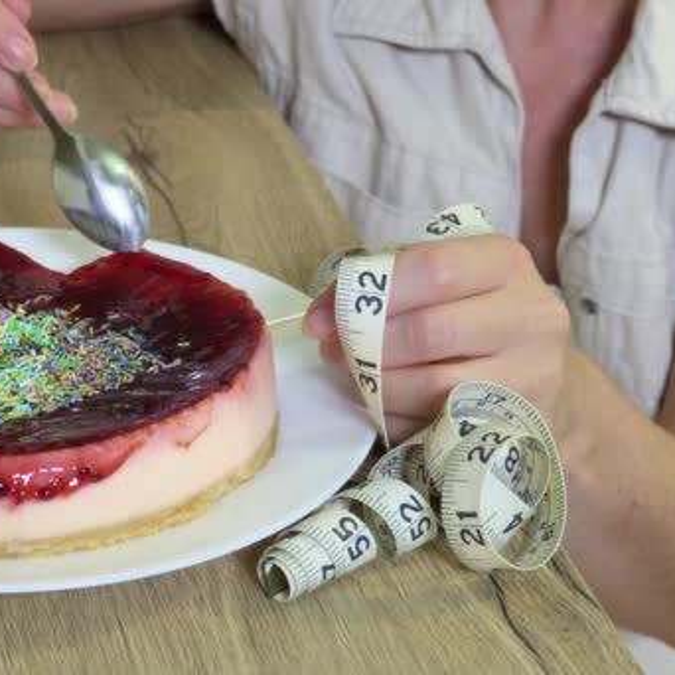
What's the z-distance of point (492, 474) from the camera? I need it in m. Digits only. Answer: 0.723
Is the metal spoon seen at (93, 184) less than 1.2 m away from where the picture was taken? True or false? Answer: True
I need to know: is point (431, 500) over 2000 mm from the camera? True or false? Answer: False
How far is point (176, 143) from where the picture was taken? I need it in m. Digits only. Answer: 0.990
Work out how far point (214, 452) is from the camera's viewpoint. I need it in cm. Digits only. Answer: 73.1
